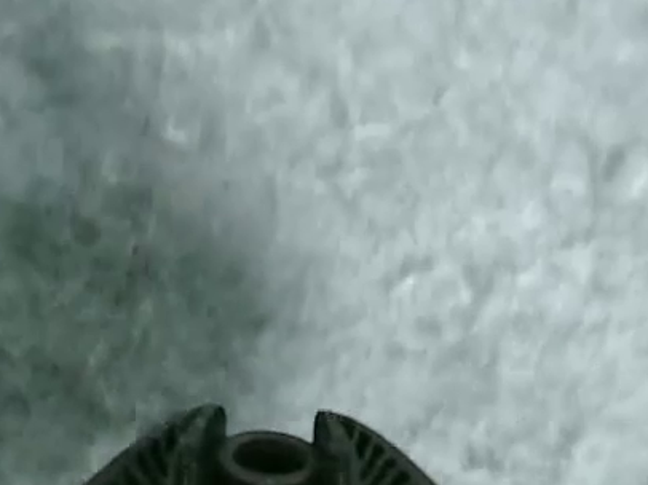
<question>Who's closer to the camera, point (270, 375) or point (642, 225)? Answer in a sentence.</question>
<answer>Point (270, 375) is closer to the camera.</answer>
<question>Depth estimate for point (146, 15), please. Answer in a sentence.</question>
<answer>The camera is 170mm from point (146, 15).</answer>
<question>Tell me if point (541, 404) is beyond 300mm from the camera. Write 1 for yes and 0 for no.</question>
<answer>0</answer>
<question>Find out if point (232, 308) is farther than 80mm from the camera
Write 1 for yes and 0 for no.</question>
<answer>1</answer>
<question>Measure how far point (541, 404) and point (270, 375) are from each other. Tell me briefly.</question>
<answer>About 64mm, straight-line.</answer>
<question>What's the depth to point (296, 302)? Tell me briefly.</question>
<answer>Looks like 160mm.</answer>
